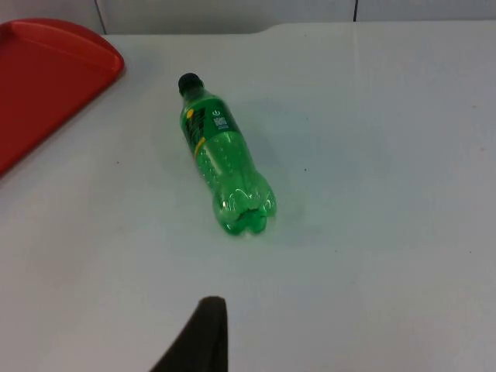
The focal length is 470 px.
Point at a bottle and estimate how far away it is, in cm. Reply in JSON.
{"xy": [243, 195], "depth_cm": 44.9}
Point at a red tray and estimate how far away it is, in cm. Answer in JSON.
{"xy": [57, 65], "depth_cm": 67.8}
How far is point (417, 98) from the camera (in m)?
0.59
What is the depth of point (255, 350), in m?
0.40
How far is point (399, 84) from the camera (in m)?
0.61
